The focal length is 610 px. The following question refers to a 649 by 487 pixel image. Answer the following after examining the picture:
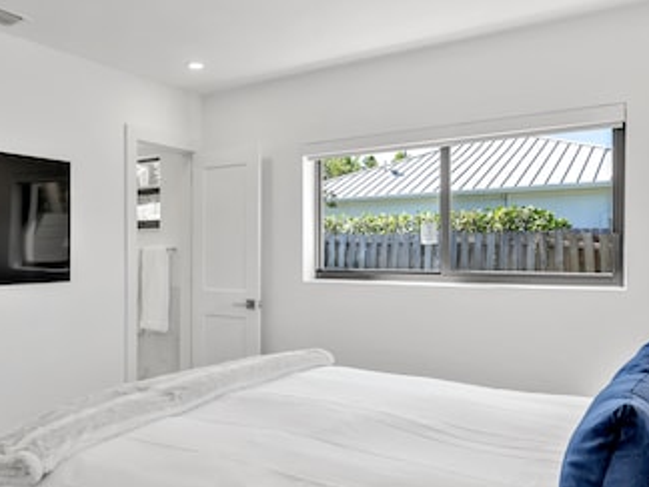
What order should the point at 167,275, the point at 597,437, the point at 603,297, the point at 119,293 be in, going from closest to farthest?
the point at 597,437 < the point at 603,297 < the point at 119,293 < the point at 167,275

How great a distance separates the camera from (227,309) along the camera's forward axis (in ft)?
14.2

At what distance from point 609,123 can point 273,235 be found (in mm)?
2117

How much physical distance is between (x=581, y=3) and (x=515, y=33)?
41 centimetres

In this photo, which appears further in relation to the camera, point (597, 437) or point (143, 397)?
point (143, 397)

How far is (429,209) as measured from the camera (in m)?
4.02

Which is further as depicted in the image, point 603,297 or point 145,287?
point 145,287

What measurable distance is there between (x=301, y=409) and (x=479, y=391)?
2.48ft

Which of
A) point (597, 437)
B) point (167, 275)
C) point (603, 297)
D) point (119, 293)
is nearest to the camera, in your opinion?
point (597, 437)

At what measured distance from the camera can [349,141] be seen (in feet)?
13.2

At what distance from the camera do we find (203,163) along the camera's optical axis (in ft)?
14.4

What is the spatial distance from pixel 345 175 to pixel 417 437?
2.70m

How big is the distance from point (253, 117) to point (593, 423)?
3.55 metres

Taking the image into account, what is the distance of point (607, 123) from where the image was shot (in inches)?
132

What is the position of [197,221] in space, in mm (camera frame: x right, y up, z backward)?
(-956, 163, -4457)

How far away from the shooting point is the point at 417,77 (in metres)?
3.83

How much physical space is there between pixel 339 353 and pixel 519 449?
2.33 m

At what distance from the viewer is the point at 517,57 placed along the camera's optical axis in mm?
3551

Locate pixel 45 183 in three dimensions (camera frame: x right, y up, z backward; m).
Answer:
(-1.64, 0.35, -3.41)

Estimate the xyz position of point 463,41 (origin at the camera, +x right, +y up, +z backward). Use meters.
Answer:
(0.78, 1.17, -3.68)

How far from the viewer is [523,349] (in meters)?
3.48

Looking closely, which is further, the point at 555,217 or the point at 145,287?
the point at 145,287

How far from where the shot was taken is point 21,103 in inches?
130
